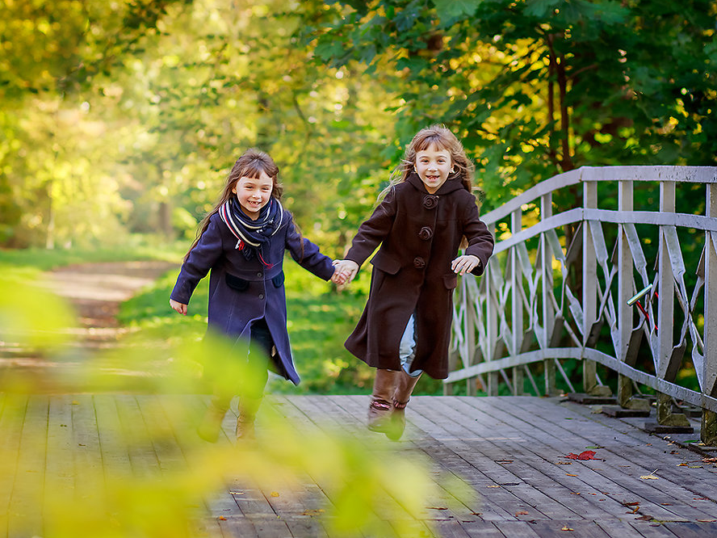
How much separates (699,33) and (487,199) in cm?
228

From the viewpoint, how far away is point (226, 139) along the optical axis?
28.1 metres

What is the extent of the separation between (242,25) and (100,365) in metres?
32.4

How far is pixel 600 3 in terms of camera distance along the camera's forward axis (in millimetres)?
14419

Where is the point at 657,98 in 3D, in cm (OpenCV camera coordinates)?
(218, -124, 1451)

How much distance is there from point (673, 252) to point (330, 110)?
60.9 feet

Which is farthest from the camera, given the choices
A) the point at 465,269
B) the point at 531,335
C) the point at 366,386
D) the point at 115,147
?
the point at 115,147

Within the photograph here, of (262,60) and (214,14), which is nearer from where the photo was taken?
(262,60)

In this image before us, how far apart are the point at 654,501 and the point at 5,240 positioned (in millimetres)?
50999

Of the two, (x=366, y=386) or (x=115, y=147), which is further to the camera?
(x=115, y=147)

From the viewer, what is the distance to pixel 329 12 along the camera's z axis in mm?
19389

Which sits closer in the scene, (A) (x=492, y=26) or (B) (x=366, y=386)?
(A) (x=492, y=26)

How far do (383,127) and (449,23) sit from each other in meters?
13.0

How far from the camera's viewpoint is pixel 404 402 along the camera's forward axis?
32.4 feet

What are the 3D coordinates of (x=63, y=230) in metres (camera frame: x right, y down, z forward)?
(-9.67, -1.26, 65.51)

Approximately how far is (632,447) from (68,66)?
52.5ft

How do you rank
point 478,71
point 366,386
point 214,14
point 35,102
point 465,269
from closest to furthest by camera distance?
point 465,269, point 478,71, point 366,386, point 214,14, point 35,102

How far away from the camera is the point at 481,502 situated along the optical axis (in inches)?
288

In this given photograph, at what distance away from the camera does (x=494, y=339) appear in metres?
15.2

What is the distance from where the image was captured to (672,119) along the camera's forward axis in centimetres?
1531

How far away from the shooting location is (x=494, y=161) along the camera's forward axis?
15.3m

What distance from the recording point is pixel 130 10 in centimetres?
2222

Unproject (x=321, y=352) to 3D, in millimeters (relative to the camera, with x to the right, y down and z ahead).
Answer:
(-532, 1211, 28915)
